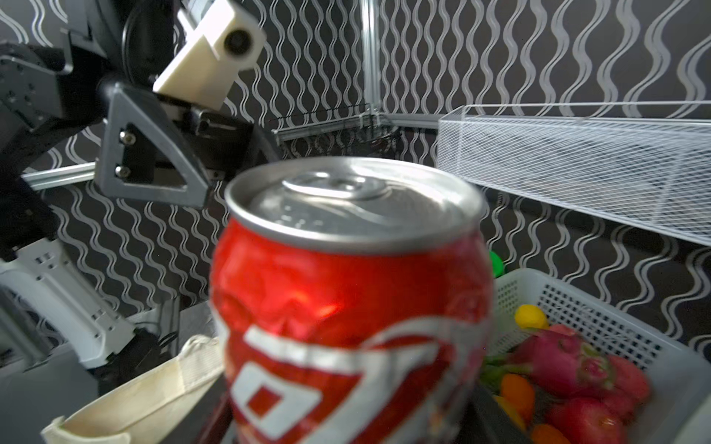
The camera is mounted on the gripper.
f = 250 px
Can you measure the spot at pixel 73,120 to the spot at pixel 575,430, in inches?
Roughly 25.2 in in a straight line.
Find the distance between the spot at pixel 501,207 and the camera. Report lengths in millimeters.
Roughly 590 mm from the viewpoint.
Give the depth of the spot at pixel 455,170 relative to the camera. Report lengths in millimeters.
Estimated at 504 mm.
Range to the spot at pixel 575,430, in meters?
Somewhere near 0.315 m.
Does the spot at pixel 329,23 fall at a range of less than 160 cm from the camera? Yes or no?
Yes.
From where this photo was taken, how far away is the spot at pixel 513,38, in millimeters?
485 mm or so.
